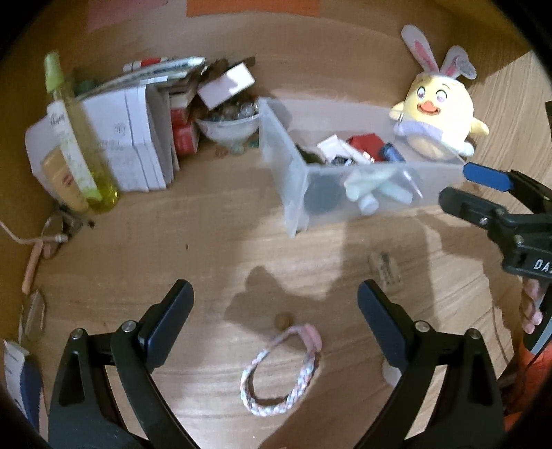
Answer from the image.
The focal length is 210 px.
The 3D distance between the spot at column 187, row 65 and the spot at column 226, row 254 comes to 21.3 cm.
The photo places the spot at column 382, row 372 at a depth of 11.9 cm.
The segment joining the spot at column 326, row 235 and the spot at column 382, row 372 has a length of 13.8 cm.
